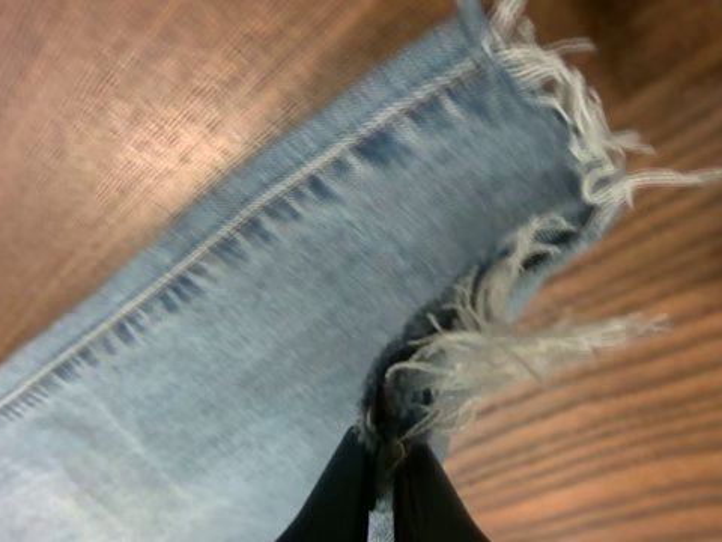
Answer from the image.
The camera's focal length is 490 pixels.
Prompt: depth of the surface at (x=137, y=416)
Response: 20.9 centimeters

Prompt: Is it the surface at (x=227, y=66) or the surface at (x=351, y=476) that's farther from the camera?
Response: The surface at (x=227, y=66)

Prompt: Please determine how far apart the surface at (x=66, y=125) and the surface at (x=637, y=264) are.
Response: 15.4 centimeters

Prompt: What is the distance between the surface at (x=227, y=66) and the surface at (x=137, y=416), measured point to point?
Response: 15.7 centimeters

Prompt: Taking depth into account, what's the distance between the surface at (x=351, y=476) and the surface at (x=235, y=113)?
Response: 9.0 centimeters

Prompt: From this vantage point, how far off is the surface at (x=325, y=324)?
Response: 15.1 centimeters

